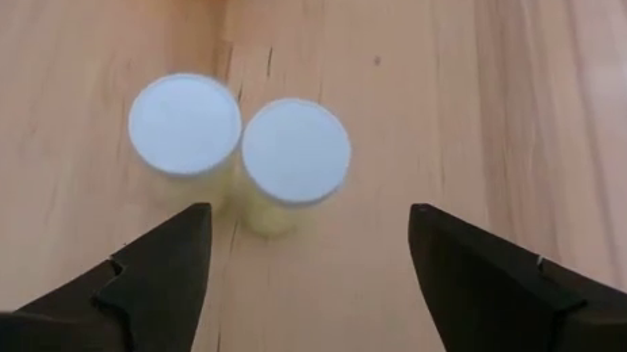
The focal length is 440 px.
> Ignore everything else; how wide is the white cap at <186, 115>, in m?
I'd estimate 0.026 m.
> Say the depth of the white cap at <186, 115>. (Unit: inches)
The camera is 4.1 in from the white cap at <186, 115>.
